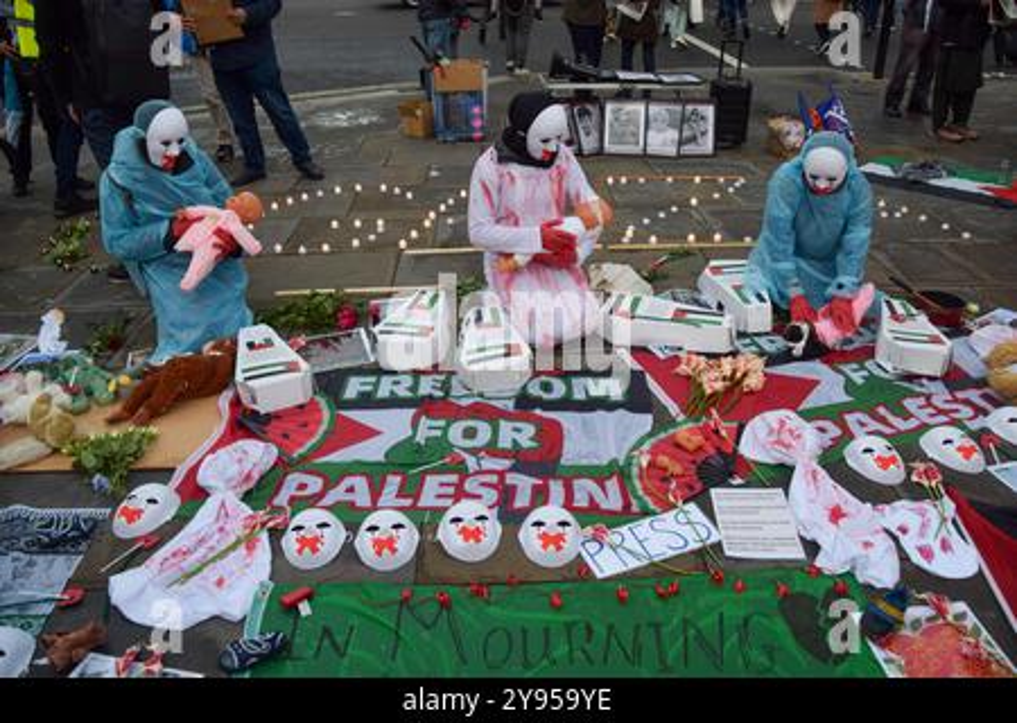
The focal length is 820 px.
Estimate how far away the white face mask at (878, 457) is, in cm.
327.2
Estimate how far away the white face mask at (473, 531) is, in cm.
290.4
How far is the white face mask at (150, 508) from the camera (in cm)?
308.0
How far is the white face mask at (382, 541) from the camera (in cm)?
288.9
